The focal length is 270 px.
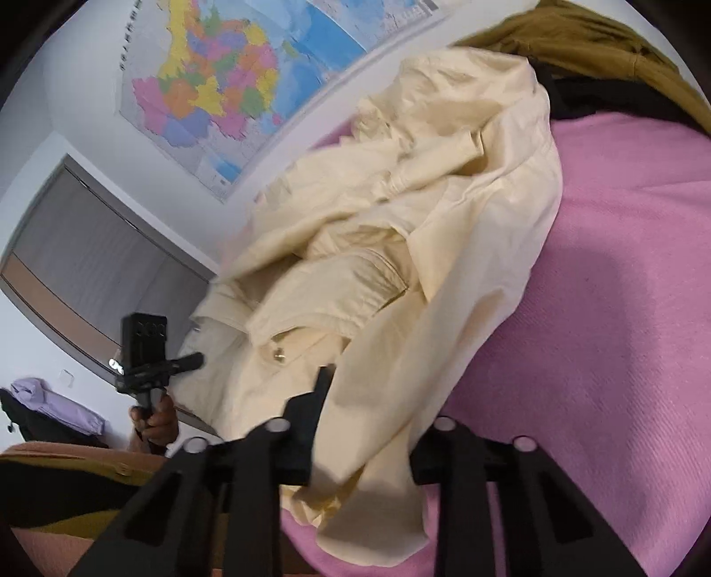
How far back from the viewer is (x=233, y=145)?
0.613 metres

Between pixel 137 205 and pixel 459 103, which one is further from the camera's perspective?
pixel 137 205

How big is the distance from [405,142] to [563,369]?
234 millimetres

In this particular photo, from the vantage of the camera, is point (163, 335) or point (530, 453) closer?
point (530, 453)

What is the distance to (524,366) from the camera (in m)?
0.105

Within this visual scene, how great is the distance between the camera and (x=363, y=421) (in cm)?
7.8

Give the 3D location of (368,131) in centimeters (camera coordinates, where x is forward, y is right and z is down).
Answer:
(32.8, 1.8, -24.3)

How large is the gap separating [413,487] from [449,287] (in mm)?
70

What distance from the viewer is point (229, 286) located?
29.7cm

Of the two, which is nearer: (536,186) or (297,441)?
(297,441)

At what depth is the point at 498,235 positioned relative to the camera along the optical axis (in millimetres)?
107

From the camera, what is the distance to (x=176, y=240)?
134.9 cm

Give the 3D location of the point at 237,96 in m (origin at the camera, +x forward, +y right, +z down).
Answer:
(0.454, -0.273, -0.482)

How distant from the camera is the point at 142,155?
74.6 centimetres

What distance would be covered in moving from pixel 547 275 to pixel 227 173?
0.897 metres

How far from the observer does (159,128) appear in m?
0.596

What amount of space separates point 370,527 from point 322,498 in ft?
0.059
